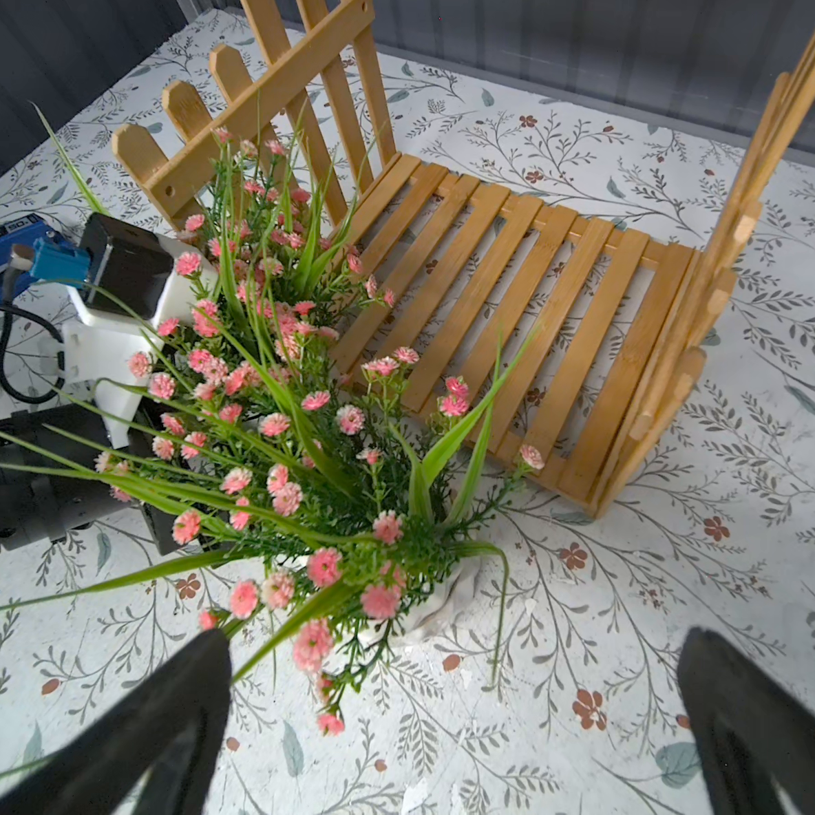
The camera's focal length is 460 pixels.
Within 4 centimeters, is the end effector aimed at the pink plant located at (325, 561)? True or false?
False.

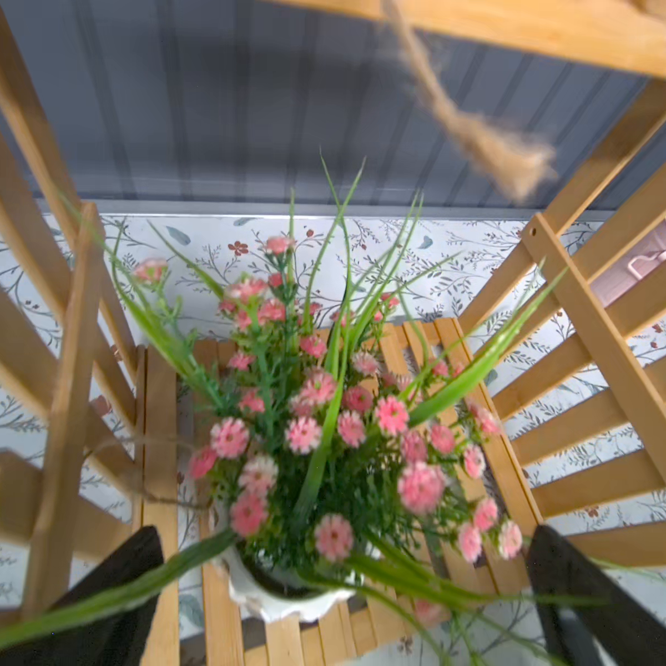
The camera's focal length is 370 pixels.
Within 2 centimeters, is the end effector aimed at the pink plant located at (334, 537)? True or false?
True.

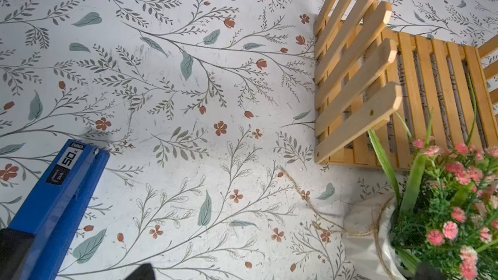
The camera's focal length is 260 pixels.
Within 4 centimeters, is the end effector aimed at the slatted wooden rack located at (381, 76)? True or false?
False.

